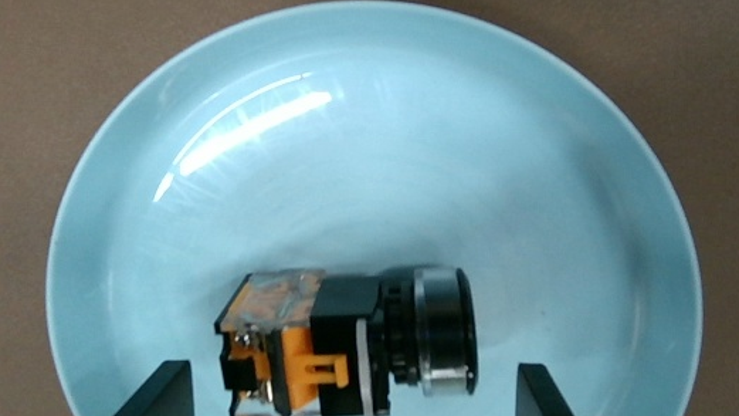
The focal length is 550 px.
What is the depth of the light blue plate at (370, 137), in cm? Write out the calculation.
Actual span ≈ 17.7 cm
Opposite edges: (50, 260), (695, 260)
Apparent span = 695 - 50 = 645 px
Distance = focal length · actual span / apparent span = 550 · 17.7 / 645 = 15.1 cm
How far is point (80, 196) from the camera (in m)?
0.152
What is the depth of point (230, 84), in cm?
15.1
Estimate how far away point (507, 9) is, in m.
0.152
